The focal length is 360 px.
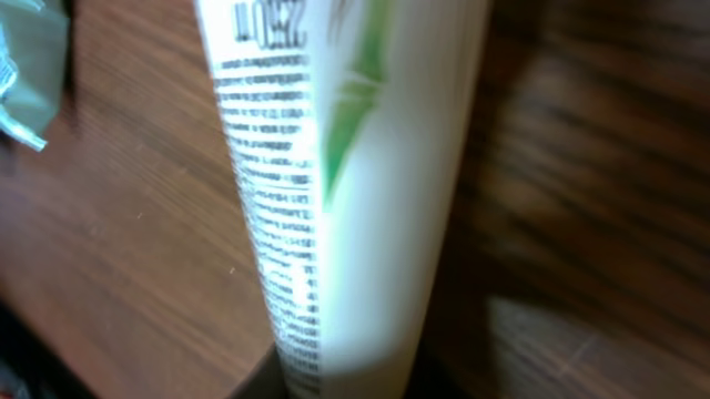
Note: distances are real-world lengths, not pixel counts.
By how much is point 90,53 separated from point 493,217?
168mm

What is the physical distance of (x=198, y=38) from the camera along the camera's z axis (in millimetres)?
117

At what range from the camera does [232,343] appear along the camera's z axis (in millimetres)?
170

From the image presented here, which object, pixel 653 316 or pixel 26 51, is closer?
pixel 653 316

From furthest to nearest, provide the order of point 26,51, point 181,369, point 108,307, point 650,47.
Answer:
point 108,307, point 181,369, point 26,51, point 650,47

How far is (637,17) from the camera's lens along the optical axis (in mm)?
64

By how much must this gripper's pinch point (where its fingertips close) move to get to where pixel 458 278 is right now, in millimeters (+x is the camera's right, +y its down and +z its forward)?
(30, -12, 5)

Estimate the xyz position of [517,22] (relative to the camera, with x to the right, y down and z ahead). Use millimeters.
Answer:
(34, -36, 73)

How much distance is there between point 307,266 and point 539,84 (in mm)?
60

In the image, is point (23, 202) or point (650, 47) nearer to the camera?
point (650, 47)

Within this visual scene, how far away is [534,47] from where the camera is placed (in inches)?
2.89

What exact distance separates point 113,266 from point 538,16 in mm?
233

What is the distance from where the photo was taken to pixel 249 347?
164 mm

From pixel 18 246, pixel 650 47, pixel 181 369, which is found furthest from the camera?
pixel 18 246

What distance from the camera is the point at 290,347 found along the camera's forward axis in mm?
67

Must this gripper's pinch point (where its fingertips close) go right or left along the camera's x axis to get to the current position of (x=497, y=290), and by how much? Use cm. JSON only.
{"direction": "right", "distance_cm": 3.9}

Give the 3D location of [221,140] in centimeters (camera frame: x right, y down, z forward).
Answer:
(-4.6, -2.0, 12.7)

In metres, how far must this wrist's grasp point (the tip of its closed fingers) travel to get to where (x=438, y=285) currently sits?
0.028

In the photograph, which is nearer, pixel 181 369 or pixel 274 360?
pixel 274 360

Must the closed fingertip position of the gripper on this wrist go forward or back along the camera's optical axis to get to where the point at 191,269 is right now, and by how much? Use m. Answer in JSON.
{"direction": "forward", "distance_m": 0.071}

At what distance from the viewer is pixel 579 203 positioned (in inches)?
3.10

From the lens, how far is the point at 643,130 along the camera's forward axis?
69 millimetres

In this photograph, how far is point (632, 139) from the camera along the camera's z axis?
7.0 centimetres

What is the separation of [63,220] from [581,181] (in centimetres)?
26.8

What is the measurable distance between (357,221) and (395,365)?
1.17 inches

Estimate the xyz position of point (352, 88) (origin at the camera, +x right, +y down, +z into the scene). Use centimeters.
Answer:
(0.0, -1.6, 5.3)

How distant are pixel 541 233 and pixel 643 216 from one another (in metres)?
0.020
